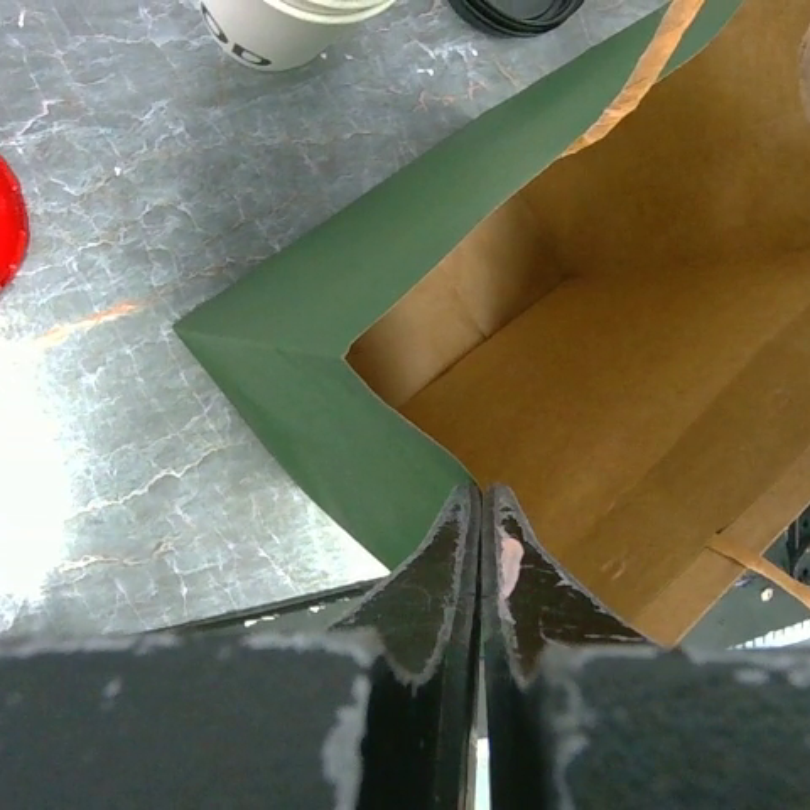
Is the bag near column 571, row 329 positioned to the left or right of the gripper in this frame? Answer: Right
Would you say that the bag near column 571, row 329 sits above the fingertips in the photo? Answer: Yes
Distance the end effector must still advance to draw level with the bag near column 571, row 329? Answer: 18.8 centimeters
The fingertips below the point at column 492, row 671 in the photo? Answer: No
